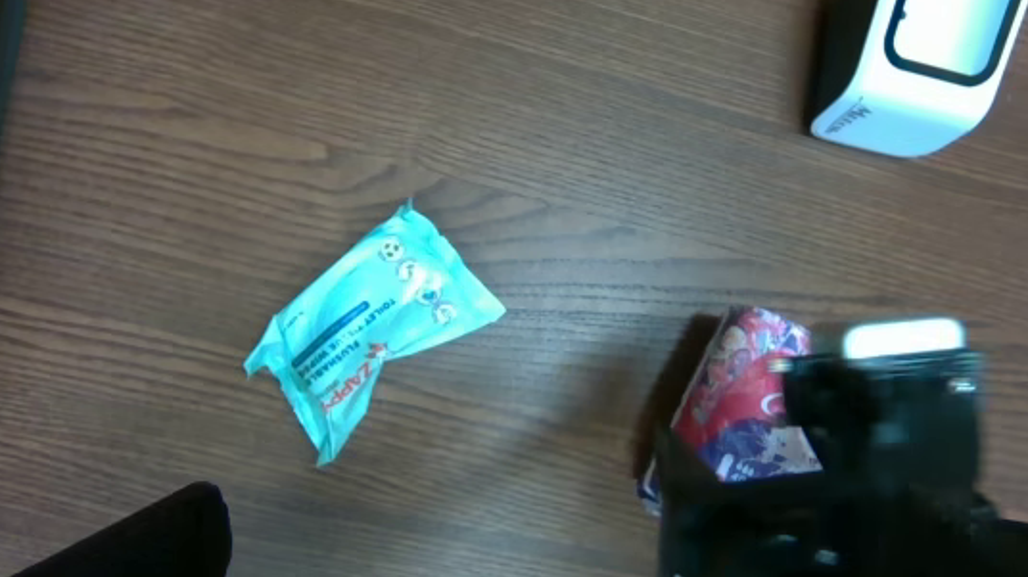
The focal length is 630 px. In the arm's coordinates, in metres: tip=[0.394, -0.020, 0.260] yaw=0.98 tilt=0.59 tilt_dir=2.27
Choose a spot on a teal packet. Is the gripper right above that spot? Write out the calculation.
Teal packet: pixel (397, 298)
Going straight down, the gripper lands at: (454, 404)
Offset right in the picture ≈ -0.033 m
Offset up in the picture ≈ 0.057 m
Picture right, in the arm's axes = (cos(yaw), sin(yaw)) = (cos(0.98), sin(0.98)) = (0.557, 0.830)
Picture up, in the arm's axes = (-sin(yaw), cos(yaw)) = (-0.830, 0.557)
Move = offset right × picture right + offset up × picture up = -0.033 × (0.557, 0.830) + 0.057 × (-0.830, 0.557) = (-0.066, 0.004) m
New position = tip + move = (0.394, -0.020) + (-0.066, 0.004) = (0.328, -0.016) m
Length of the move = √((-0.066)² + 0.004²) = 0.066 m
Lined up (within 0.02 m)? 0.066 ≥ 0.02, so no
